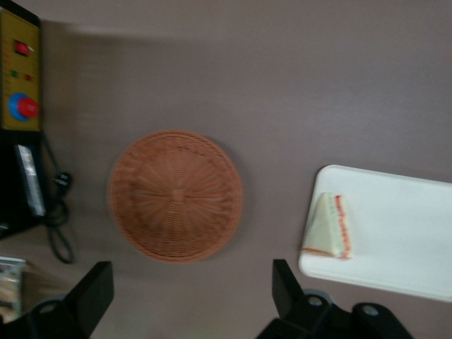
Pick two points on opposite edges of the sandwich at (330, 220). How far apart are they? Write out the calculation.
Physical size: about 14.0 cm
Endpoints: (325, 256), (334, 194)
Size in pixels = sqrt((334 - 325)^2 + (256 - 194)^2) = 63 px
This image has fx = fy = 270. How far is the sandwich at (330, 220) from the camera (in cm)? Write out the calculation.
Distance from the camera = focal length * physical size / size in pixels = 270 * 14.0 / 63 = 60.0 cm
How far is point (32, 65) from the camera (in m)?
0.602
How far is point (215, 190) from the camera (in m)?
0.625
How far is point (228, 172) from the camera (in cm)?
59.1
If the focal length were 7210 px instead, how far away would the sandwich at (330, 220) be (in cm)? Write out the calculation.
Distance from the camera = focal length * physical size / size in pixels = 7210 * 14.0 / 63 = 1602.2 cm
